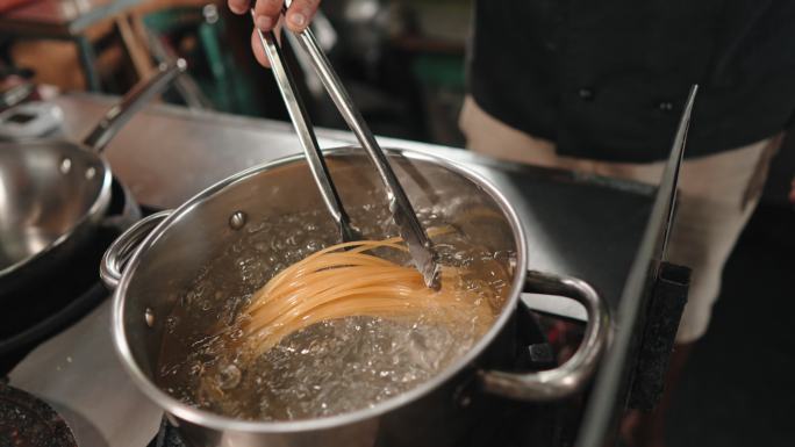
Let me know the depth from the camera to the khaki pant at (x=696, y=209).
91.4 cm or so.

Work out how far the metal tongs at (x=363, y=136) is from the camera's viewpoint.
Approximately 56.2 cm.

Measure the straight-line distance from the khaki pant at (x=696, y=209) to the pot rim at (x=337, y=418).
About 63.5 cm apart.

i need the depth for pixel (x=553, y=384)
Roughly 44.5 cm.

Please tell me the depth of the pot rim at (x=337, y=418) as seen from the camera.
That's 42.9 cm.

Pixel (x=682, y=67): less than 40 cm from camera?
No

